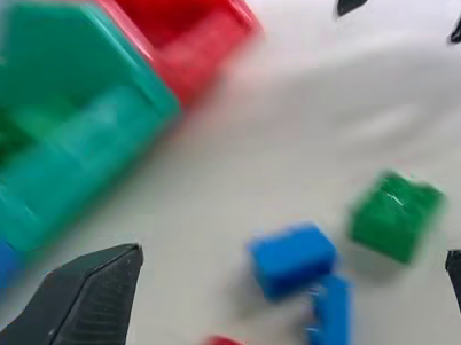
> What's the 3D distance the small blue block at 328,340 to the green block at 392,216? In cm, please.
6.6 centimetres
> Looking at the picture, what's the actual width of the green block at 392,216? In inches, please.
1.2 inches
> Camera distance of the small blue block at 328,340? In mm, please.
154 millimetres
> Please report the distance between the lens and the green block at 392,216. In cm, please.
19.2 centimetres
